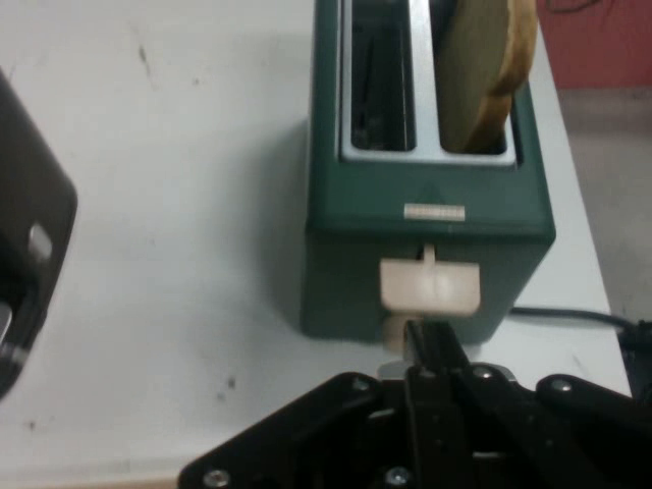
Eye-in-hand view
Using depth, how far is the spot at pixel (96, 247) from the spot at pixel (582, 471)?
Around 44 cm
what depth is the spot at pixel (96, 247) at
Around 47 cm
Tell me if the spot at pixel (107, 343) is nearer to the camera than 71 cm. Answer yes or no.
Yes
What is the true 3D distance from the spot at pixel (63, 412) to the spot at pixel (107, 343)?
Around 5 cm
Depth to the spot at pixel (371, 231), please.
Around 31 cm
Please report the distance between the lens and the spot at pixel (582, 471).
Around 10 cm
